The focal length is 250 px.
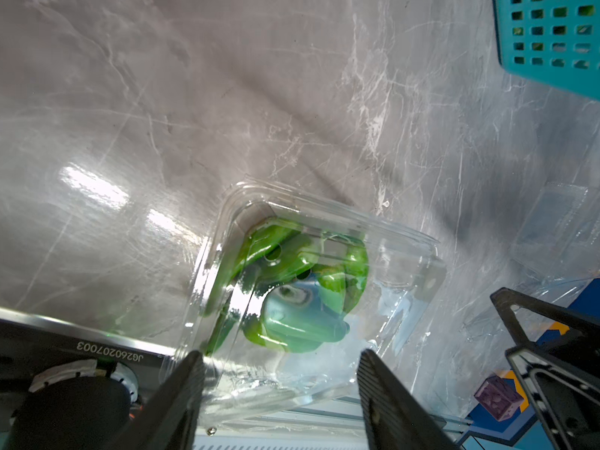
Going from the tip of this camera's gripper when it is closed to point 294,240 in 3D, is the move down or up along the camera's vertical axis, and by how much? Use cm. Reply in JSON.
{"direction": "up", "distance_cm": 3.9}

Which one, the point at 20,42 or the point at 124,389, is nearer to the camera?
the point at 20,42

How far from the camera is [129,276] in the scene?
158 millimetres

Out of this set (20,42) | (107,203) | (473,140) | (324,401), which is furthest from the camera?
(324,401)

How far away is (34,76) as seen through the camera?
10.4 cm

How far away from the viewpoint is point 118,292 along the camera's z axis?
0.519ft

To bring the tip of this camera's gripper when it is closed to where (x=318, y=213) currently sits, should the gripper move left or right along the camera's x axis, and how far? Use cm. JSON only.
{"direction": "right", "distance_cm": 2.1}

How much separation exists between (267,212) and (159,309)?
101mm

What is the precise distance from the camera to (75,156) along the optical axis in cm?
12.1

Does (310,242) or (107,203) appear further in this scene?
(310,242)

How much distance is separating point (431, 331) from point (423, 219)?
0.192 m

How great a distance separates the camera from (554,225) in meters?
0.392

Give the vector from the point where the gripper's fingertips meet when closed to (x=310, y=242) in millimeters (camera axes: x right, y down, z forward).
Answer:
(13, -38, 89)

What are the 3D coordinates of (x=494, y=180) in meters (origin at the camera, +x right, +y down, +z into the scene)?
(0.206, -0.045, 0.283)

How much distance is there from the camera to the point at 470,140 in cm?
24.1

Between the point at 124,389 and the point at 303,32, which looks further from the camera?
the point at 124,389

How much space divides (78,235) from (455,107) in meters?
0.286

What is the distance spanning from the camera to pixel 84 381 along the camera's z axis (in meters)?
0.155

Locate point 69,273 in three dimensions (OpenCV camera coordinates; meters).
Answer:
(-0.138, 0.027, 0.142)

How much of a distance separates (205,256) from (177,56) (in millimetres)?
114

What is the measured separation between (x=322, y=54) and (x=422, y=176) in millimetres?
137

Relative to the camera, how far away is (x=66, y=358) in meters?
0.157

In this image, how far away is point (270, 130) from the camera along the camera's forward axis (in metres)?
0.159

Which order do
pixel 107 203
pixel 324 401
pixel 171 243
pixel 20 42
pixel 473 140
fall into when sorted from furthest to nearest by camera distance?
1. pixel 324 401
2. pixel 473 140
3. pixel 171 243
4. pixel 107 203
5. pixel 20 42

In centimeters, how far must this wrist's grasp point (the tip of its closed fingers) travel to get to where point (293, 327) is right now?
10.1

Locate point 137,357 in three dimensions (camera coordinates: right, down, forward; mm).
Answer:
(-122, 93, 182)

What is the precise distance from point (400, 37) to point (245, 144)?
0.124m
